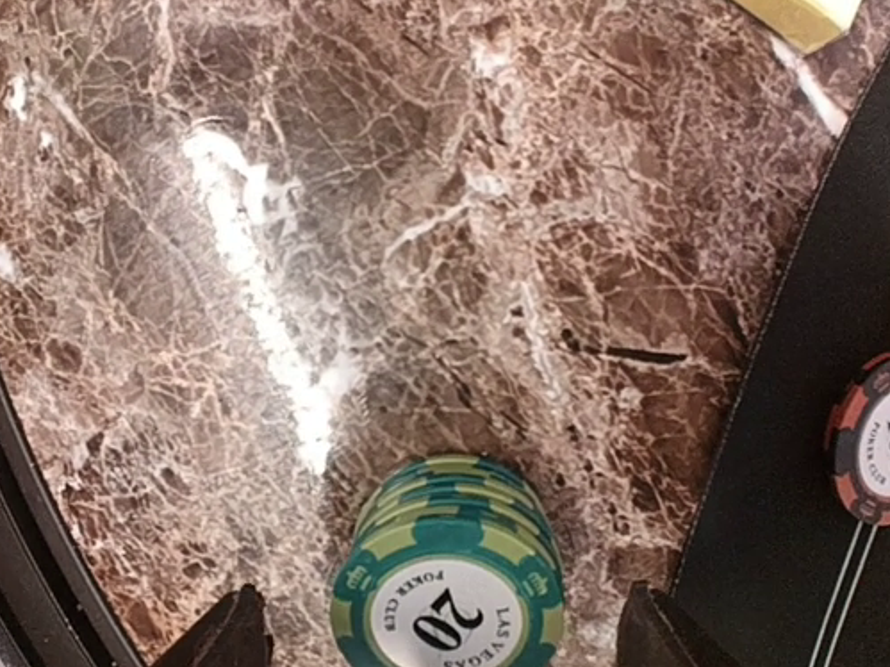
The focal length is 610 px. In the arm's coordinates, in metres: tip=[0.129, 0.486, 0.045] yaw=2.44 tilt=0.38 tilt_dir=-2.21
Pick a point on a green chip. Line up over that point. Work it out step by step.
Green chip: at (448, 603)
Spot straight below the gripper: (444, 625)
Gap right in the image ≈ 0.001 m
Gap up in the image ≈ 0.005 m
Image right, in the arm's axes = (cos(yaw), sin(yaw)) = (cos(2.44), sin(2.44)) = (-0.764, 0.645)
Image up, in the arm's axes = (-sin(yaw), cos(yaw)) = (-0.645, -0.764)
Move = gap right * image right + gap up * image up = 0.001 * (-0.764, 0.645) + 0.005 * (-0.645, -0.764) = (-0.004, -0.003) m
Goal = tip + move = (0.129, 0.486) + (-0.004, -0.003) = (0.125, 0.483) m
Distance to move = sqrt((-0.004)^2 + (-0.003)^2) = 0.005 m
Lined up to begin with (within 0.02 m)? 0.005 < 0.02, so yes
